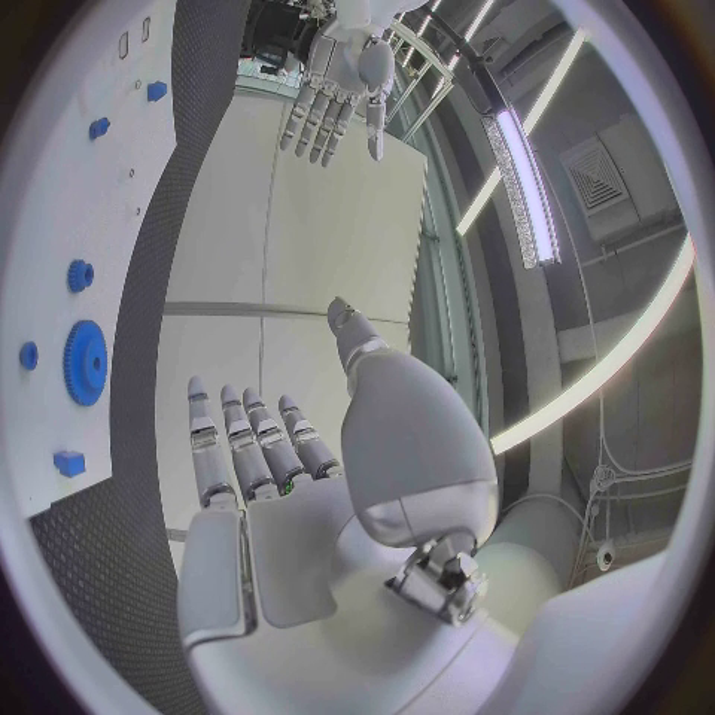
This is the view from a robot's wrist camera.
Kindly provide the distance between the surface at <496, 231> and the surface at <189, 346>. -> 2.810 meters
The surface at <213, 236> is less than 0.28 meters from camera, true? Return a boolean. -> false
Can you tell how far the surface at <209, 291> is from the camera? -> 0.681 meters
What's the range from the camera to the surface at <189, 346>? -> 0.651 meters
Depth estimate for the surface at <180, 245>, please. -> 0.618 meters
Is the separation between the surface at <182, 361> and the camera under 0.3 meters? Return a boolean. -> false
